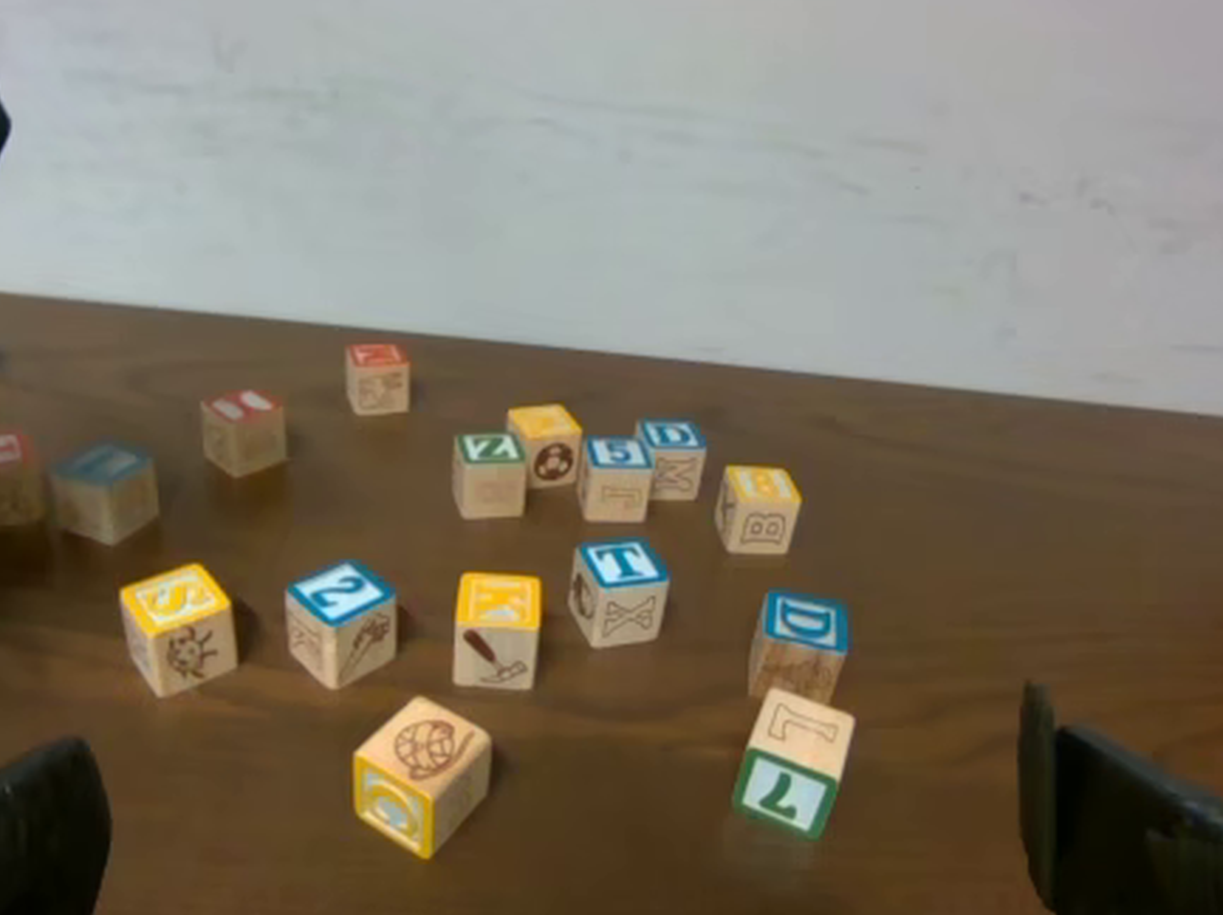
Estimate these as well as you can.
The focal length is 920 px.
Estimate the width of the wooden block at (425, 758): is it below 9.4 centimeters?
Yep
Is the cube at (343, 602) too big across to fit between gripper fingers set to 7 centimeters?
Nope
In image coordinates, must the wooden block at (425, 758) move up or down to reach the cube at (343, 602)?
up
Identify the direction, left or right, in which the wooden block at (425, 758) must move to be horizontally centred in the picture.
right
In this wrist photo, which way must the cube at (343, 602) be shifted sideways to sit at the horizontal centre?
right
